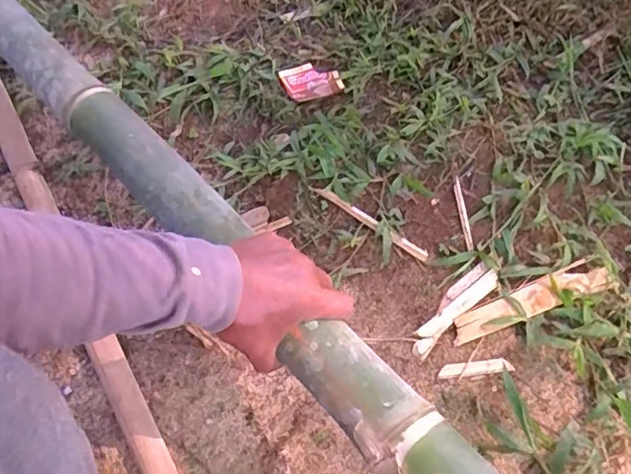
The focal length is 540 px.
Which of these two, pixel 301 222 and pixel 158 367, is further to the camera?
pixel 301 222

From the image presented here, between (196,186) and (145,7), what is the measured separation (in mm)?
551

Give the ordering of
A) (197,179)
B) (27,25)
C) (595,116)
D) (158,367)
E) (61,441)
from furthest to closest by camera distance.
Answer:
(595,116) → (27,25) → (158,367) → (197,179) → (61,441)

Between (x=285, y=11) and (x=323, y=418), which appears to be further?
(x=285, y=11)

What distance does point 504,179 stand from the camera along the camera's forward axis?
0.74 m

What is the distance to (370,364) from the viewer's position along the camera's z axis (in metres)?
0.44

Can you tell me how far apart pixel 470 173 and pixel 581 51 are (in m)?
0.33

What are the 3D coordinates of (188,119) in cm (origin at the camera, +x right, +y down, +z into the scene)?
(-18.6, -17.3, 78.9)

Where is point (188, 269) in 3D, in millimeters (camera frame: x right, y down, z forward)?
(-93, 24, 395)

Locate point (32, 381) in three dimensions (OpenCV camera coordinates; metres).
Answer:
(-0.144, 0.073, 0.273)

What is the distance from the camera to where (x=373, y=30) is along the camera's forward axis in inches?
35.32

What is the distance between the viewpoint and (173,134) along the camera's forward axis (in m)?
0.78

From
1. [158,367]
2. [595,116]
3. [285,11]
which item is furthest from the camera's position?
[285,11]

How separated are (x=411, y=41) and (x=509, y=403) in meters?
0.58

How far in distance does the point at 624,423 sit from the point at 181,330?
19.95 inches

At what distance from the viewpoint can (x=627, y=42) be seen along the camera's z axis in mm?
899

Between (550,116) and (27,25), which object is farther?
(550,116)

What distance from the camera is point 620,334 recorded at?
0.62 meters

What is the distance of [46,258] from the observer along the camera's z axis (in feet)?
1.08

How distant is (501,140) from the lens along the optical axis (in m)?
0.78

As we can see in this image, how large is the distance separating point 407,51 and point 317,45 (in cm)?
14.9

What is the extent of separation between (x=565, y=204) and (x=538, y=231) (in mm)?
65

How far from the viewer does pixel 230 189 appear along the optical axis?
0.73 meters
